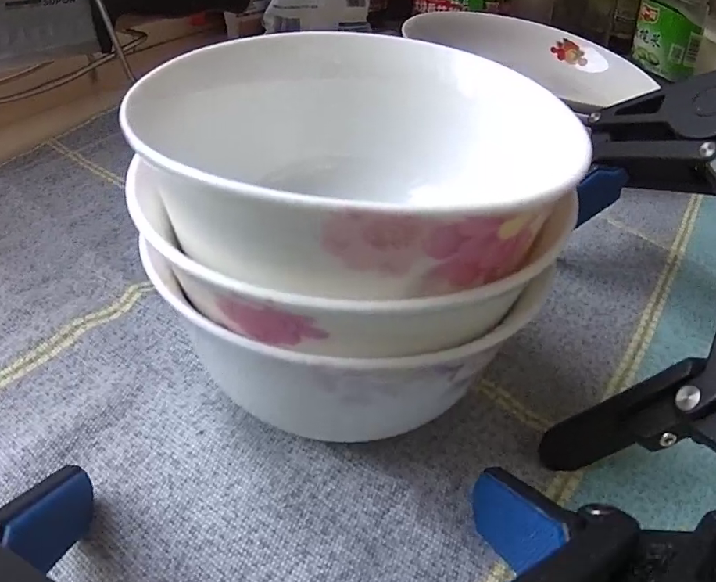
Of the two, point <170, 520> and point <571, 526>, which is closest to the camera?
Going with point <571, 526>.

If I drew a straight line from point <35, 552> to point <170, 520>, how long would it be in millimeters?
Roughly 45 millimeters in a straight line.

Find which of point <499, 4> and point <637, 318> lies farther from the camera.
That would be point <499, 4>.

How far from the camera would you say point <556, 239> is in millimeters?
The depth is 117 millimeters.

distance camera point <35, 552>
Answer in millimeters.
It's about 95 millimeters away.

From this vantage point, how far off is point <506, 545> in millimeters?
Close to 121 millimeters.

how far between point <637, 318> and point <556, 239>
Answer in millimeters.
That's roughly 127 millimeters.

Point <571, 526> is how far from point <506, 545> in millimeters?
They're about 27 millimeters apart.

